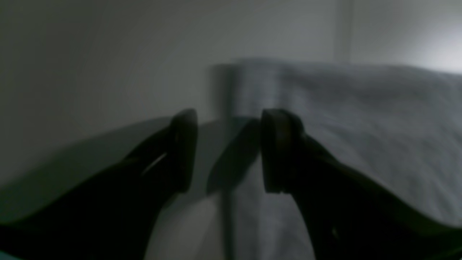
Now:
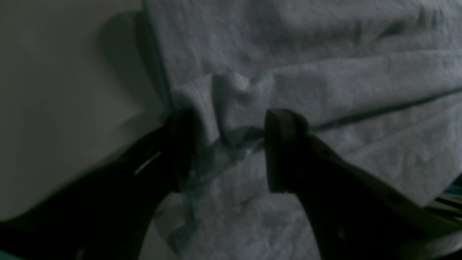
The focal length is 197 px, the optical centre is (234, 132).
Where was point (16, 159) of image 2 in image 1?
out of view
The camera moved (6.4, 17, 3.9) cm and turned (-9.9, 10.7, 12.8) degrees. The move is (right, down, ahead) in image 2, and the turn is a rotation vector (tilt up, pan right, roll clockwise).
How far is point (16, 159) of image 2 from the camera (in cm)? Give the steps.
In image 1: out of view, so can't triangulate
Depth by eye ≈ 10.1 cm
